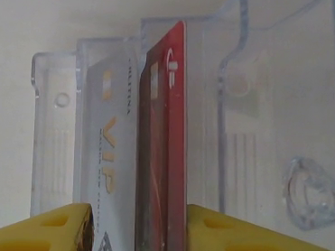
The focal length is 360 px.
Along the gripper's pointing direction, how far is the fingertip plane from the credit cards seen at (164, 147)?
0.8 cm.
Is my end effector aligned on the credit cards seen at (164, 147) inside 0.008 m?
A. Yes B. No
B. No
